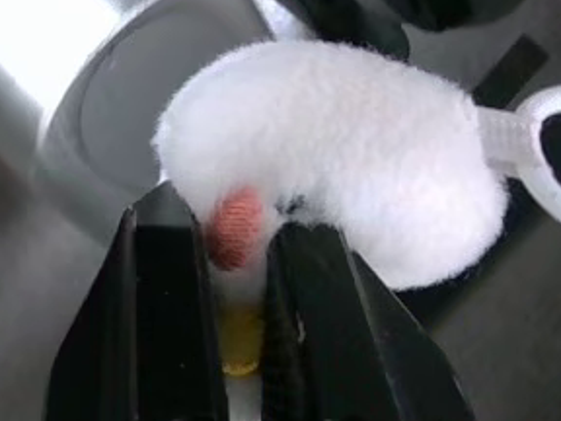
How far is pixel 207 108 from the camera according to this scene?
0.09 meters

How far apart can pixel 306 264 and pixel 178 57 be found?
12.9 cm

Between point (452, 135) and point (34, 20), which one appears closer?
point (452, 135)

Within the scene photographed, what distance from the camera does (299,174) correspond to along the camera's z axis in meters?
0.09

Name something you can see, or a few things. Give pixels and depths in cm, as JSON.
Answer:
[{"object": "white fluffy duck charm", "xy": [347, 156], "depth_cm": 9.2}]

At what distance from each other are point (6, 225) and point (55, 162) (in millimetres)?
596

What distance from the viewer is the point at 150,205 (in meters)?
0.09

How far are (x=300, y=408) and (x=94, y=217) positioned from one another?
14.8 centimetres

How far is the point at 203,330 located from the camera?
0.07 meters

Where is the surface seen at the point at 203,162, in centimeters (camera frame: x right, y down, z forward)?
(-0.9, -0.5, 8.9)

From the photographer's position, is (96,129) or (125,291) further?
(96,129)

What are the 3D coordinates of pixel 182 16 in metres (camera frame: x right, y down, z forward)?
(-0.025, -0.049, 0.191)

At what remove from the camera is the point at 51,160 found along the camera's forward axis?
7.48 inches

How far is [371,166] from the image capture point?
0.09 metres

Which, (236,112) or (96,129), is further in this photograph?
(96,129)

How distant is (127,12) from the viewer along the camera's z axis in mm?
177

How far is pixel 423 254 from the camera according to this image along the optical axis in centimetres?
9.9
